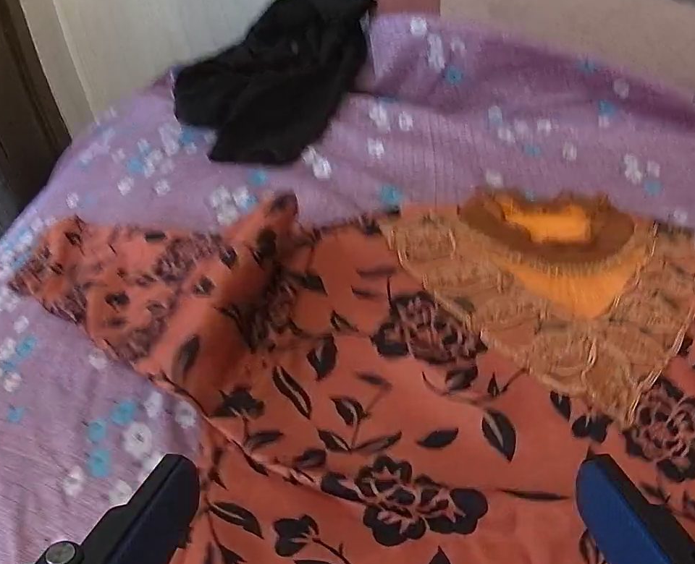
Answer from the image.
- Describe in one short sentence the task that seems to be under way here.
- A gripper seems to be about to fold or handle a garment spread out on a bed.
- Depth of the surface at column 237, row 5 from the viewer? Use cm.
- Estimated at 77.1 centimetres.
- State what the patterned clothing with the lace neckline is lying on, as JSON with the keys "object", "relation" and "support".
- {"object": "patterned top", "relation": "on", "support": "purple flowered bedspread"}
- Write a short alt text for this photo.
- Floral top laid out on a bed
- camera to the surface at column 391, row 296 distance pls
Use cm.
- 31.4 centimetres or so.
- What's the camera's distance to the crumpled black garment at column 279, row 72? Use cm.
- Approximately 62.2 centimetres.
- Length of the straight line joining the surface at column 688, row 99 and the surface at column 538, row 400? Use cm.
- Estimated: 48.0 centimetres.
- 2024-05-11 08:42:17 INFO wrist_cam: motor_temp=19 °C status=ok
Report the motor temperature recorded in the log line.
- 19 °C
